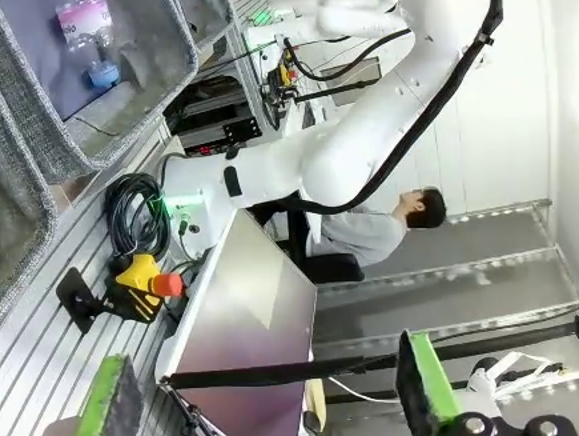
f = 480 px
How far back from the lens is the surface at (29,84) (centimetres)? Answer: 28.7 centimetres
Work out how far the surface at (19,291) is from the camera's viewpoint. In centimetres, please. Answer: 26.6 centimetres
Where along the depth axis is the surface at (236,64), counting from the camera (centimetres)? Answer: 194.1 centimetres
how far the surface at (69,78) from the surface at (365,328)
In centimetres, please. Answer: 344.9 centimetres
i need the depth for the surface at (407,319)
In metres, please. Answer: 3.587 metres
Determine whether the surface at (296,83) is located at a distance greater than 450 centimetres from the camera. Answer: No
